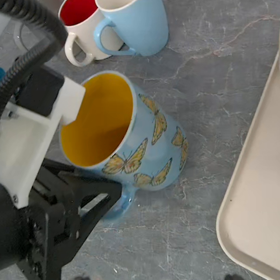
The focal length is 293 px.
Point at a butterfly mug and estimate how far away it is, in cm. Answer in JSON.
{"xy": [149, 140], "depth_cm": 25.8}
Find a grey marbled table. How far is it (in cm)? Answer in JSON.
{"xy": [168, 262], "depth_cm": 31.4}
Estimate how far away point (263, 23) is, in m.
0.404
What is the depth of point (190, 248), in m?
0.313
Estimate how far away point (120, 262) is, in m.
0.335
